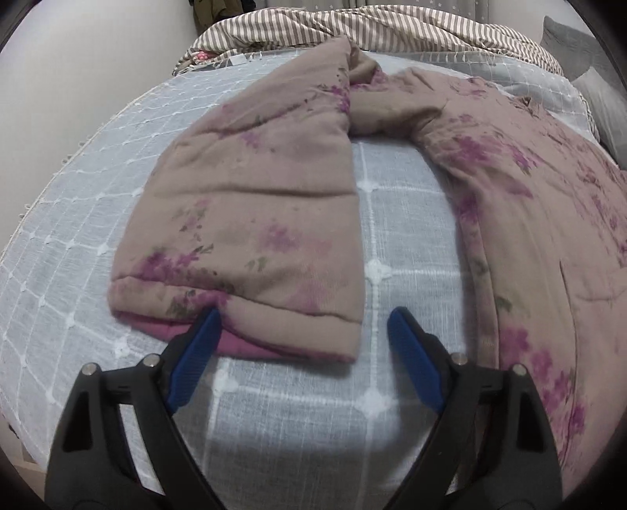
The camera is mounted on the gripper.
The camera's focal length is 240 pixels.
depth from camera for the surface at x=409, y=234
In cm, please. Just the number. Answer: 13.7
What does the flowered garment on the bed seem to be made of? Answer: Soft padded fabric
How far into the scene is the cuff seen at x=243, y=345, counting from the camera (cm)? Just the number. Answer: 10.3
how far is it the cuff seen at x=243, y=345 to the surface at x=500, y=270
In cm, please. Just the number. Answer: 13.0
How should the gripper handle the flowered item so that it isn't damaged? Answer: Pinch an edge and lift gently
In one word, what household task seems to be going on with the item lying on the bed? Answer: Folding
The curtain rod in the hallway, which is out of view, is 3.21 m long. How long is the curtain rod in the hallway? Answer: The curtain rod in the hallway is 3.21 m long.
